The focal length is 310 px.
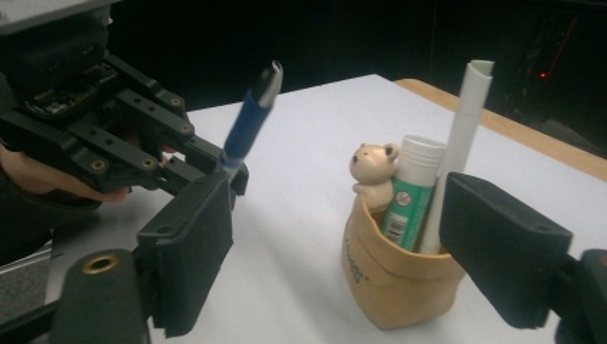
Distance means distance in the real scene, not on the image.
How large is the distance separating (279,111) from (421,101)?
8.99 inches

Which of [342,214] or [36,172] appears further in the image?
[342,214]

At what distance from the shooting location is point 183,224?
2.67 inches

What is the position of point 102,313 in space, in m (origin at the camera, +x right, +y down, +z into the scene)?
(-0.031, 0.021, 0.047)

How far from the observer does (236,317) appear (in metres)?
0.204

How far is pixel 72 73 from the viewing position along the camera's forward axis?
0.548 feet

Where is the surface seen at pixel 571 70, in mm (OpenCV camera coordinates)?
(1386, -521, 1597)

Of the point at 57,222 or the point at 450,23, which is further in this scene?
the point at 450,23

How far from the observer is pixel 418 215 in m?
0.194

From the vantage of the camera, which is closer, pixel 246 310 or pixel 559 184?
pixel 246 310

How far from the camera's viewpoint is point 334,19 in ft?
3.901

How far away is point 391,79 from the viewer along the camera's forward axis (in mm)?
1433

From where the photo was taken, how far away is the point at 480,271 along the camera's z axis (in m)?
0.081

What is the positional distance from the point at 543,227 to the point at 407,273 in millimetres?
104

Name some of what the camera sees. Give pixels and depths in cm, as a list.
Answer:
- pen (251, 116): 13.7 cm
- cup (390, 287): 17.4 cm
- white tube (460, 151): 17.7 cm
- glue stick (411, 188): 18.9 cm

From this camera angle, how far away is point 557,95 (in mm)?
1690

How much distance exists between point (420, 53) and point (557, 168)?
46.20 inches

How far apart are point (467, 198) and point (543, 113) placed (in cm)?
219.4
